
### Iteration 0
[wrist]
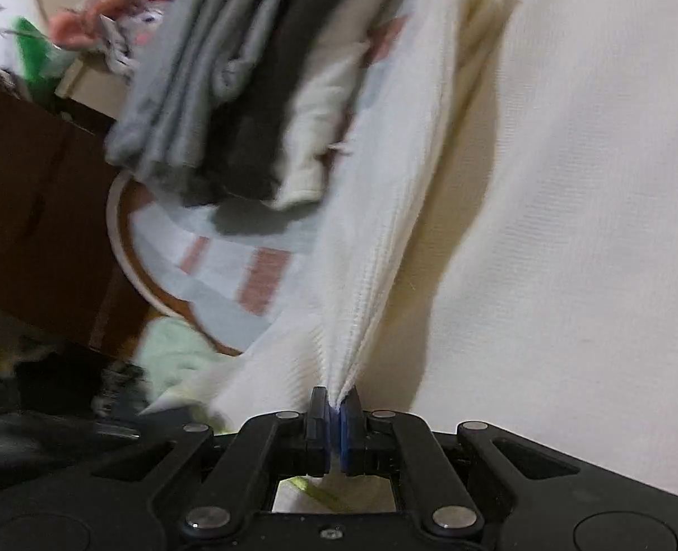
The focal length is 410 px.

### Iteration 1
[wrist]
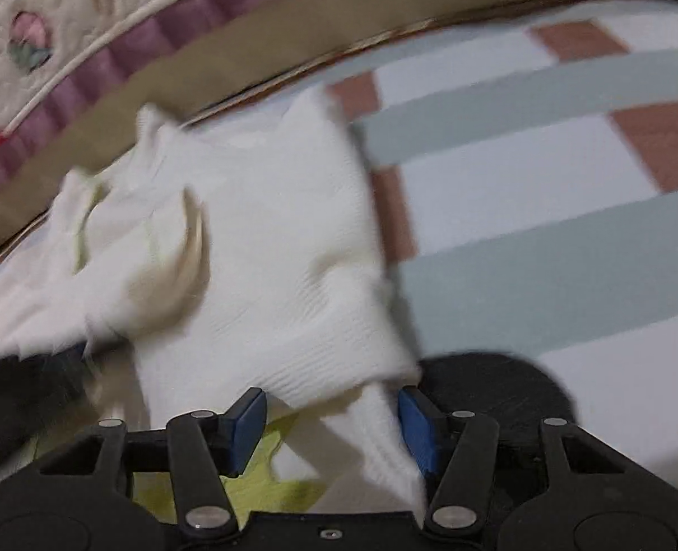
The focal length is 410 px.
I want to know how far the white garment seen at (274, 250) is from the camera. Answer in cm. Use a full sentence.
The camera is separated from the white garment seen at (274, 250) by 20.6 cm.
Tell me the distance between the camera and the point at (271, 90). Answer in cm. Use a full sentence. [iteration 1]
Relative to the camera, the point at (271, 90) sits at a depth of 35.0 cm.
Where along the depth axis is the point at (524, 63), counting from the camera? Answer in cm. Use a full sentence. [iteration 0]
Measured from the camera, the point at (524, 63) is 17.4 cm away.
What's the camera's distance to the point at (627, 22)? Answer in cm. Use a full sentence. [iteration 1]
The distance between the camera and the point at (627, 22) comes out to 24.4 cm.
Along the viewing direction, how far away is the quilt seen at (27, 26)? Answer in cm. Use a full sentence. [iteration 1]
The quilt seen at (27, 26) is at a depth of 27.5 cm.
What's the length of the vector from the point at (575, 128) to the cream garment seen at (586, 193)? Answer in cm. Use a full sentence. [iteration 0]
The estimated distance from the cream garment seen at (586, 193) to the point at (575, 128) is 3.3 cm.
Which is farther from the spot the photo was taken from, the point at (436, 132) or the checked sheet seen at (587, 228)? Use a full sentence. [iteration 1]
Checking the point at (436, 132) against the checked sheet seen at (587, 228), the farther from the camera turns out to be the point at (436, 132).
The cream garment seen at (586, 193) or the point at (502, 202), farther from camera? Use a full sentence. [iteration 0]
Between the point at (502, 202) and the cream garment seen at (586, 193), the one that lies farther from the camera is the point at (502, 202).
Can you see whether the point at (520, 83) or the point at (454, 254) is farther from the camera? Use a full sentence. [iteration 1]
Between the point at (520, 83) and the point at (454, 254), the one lying at greater depth is the point at (520, 83).
